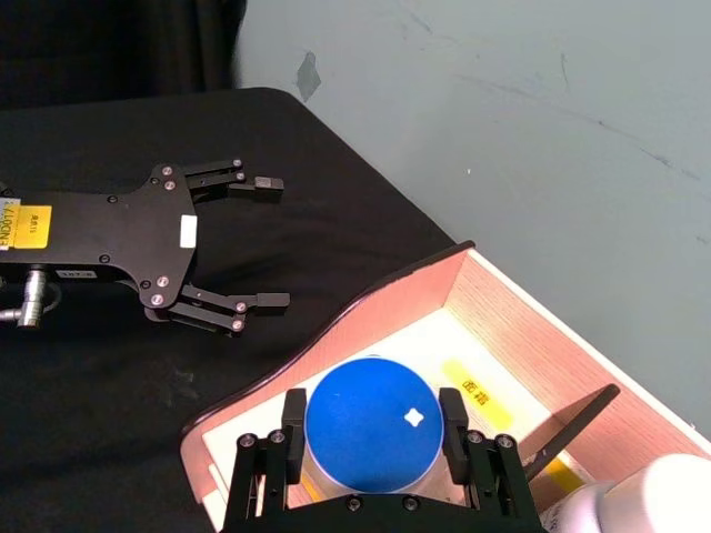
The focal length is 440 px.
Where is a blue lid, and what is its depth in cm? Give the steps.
Location: (369, 423)
Opposite edges: (306, 425), (442, 425)
Size in the image = 442 - 306 = 136 px
Actual size: about 4.6 cm
Distance = focal length * actual size / size in the image = 440 * 4.6 / 136 = 14.9 cm
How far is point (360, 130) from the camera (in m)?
0.60
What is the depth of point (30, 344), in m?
0.33
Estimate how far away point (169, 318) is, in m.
0.23
